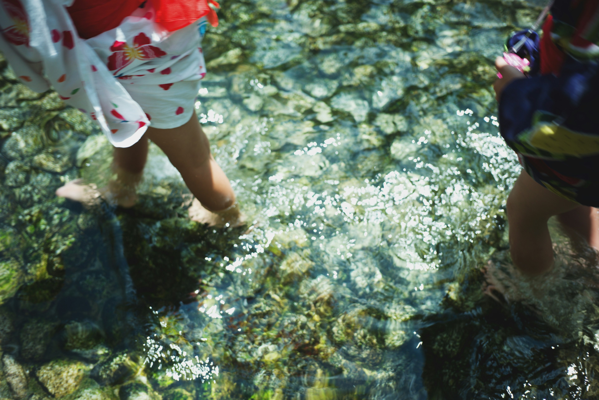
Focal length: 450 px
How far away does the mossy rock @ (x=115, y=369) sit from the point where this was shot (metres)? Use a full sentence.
The estimated depth of the mossy rock @ (x=115, y=369) from the camera is 0.967 metres.
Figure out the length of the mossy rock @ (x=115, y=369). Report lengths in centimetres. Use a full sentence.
Physically, the mossy rock @ (x=115, y=369) is about 10.0 centimetres in length.
